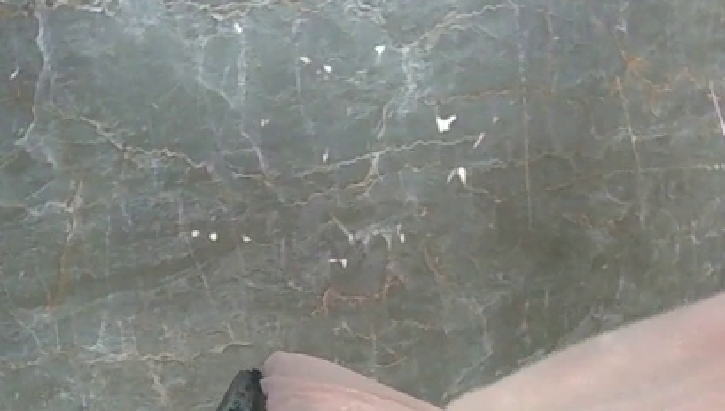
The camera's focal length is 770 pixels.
With the spot at pixel (266, 62) as zero, what's the depth of the spot at pixel (718, 48)? Answer in a sentence.
Seen from the camera, the spot at pixel (718, 48) lies further off than the spot at pixel (266, 62) by about 0.19 metres.
With the spot at pixel (194, 259) as zero, what's the depth of the spot at pixel (436, 247)? Answer in a sentence.
Seen from the camera, the spot at pixel (436, 247) lies further off than the spot at pixel (194, 259) by about 0.08 metres.
With the spot at pixel (41, 25) as zero, what's the depth of the spot at pixel (376, 178)? Answer in a sentence.
Seen from the camera, the spot at pixel (376, 178) lies further off than the spot at pixel (41, 25) by about 0.09 metres.
what's the real distance the spot at pixel (266, 62) to the spot at pixel (436, 247)
Answer in a sentence.
The spot at pixel (266, 62) and the spot at pixel (436, 247) sit about 0.11 metres from each other.
Depth to the spot at pixel (174, 179), please. Answer in a sentence.
From the look of it, the spot at pixel (174, 179) is 0.26 metres from the camera.
